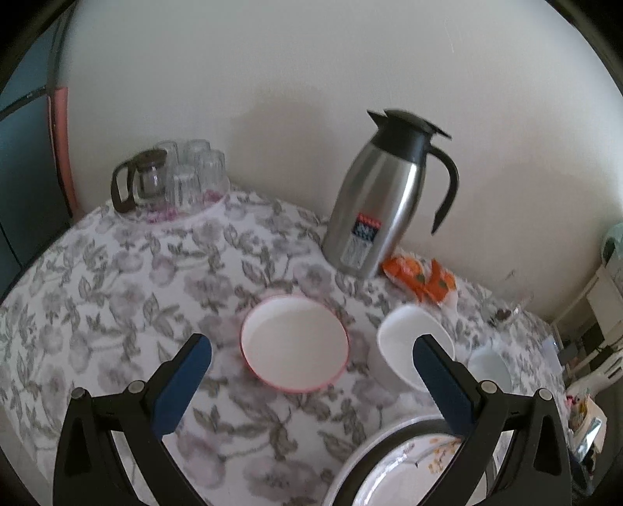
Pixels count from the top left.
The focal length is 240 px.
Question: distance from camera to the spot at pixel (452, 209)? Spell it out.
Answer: forty-four centimetres

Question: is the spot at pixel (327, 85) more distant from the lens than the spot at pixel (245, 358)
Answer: yes

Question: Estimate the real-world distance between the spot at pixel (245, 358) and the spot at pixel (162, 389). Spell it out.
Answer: sixteen centimetres

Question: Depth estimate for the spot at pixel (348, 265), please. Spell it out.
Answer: thirty-nine centimetres

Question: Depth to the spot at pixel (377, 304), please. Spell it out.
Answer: thirty-seven centimetres

